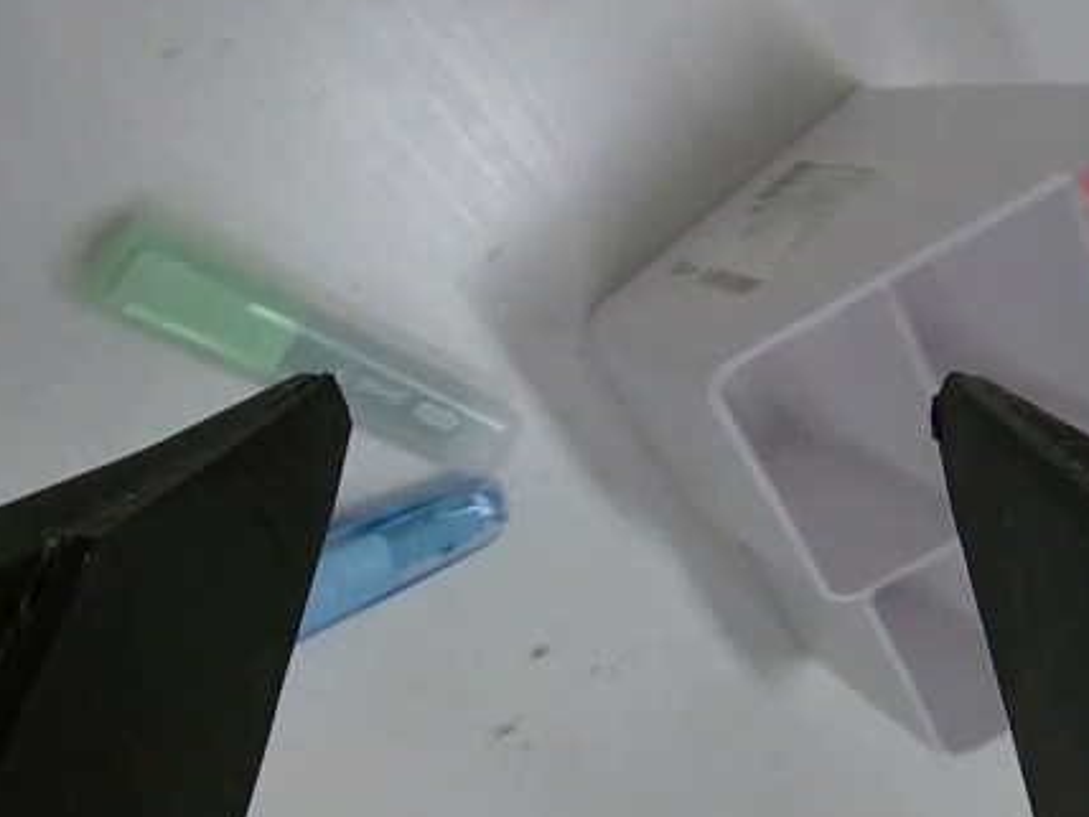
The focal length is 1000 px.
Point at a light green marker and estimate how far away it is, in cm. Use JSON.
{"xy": [159, 281], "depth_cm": 23.5}
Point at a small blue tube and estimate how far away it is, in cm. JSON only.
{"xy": [426, 528], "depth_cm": 27.8}
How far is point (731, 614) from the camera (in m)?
0.364
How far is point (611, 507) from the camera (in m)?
0.326
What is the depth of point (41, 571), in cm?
7.8
